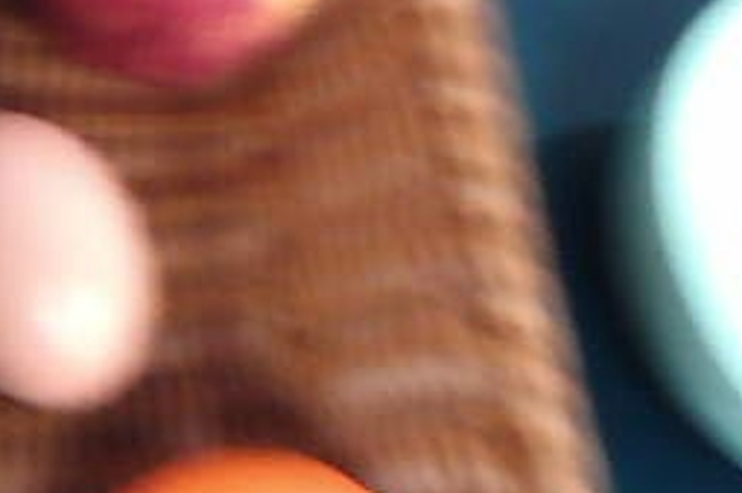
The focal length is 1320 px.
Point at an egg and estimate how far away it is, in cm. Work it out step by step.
Location: (33, 246)
Endpoints: (33, 118), (33, 404)
Size in the image = 404 - 118 = 286 px
Actual size ~ 5.6 cm
Depth = focal length * actual size / size in the image = 1320 * 5.6 / 286 = 25.8 cm
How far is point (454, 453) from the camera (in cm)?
26.4
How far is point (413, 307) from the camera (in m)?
0.273
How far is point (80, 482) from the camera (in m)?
0.274
